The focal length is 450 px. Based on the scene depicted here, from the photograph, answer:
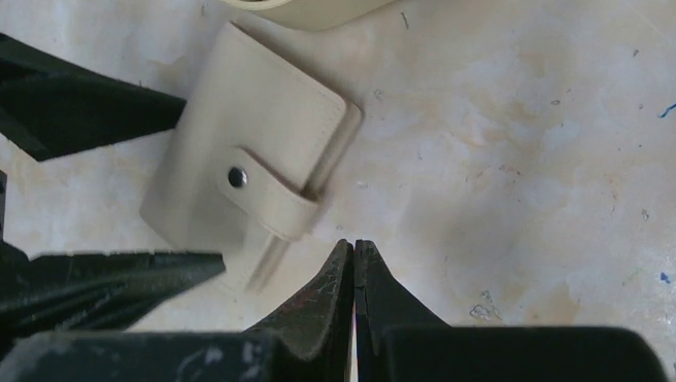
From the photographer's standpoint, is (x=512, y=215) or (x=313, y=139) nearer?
(x=512, y=215)

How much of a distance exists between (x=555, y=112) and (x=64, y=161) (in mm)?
276

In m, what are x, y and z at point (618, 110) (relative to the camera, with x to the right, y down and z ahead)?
(0.095, -0.027, 0.144)

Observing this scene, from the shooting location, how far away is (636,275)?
0.474 ft

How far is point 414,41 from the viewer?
175mm

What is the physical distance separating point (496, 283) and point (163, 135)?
182mm

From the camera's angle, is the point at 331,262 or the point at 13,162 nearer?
the point at 331,262

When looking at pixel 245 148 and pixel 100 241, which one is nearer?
pixel 245 148

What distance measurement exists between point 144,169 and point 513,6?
20.0 centimetres

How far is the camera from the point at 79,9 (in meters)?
0.265

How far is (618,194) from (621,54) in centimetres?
4.7

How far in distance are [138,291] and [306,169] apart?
0.077 metres

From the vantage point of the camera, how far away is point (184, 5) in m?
0.228

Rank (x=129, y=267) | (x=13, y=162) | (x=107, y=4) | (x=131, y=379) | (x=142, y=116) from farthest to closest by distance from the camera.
(x=13, y=162) > (x=107, y=4) > (x=142, y=116) > (x=129, y=267) > (x=131, y=379)

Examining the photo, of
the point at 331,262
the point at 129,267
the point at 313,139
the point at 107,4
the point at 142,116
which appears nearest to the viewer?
the point at 331,262

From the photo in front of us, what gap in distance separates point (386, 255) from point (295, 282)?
4.8 centimetres

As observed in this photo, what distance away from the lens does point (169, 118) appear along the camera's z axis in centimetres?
22.1

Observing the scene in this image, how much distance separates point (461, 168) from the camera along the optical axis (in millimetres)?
170

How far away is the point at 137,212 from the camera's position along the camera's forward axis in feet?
0.836

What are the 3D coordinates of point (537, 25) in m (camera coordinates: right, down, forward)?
(0.071, -0.059, 0.153)

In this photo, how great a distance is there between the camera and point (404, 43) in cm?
17.7

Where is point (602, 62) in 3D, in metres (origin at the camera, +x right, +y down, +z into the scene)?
(0.090, -0.044, 0.145)

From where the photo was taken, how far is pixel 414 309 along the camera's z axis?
87 mm
